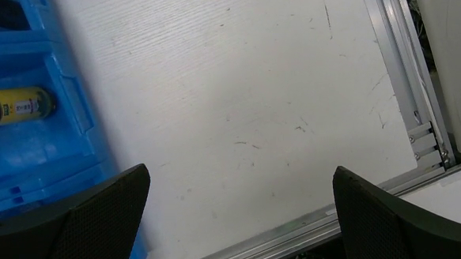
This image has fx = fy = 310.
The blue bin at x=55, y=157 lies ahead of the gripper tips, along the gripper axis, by 17 cm.
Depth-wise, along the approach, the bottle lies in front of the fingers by 16 cm.
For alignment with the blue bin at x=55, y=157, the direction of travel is left.
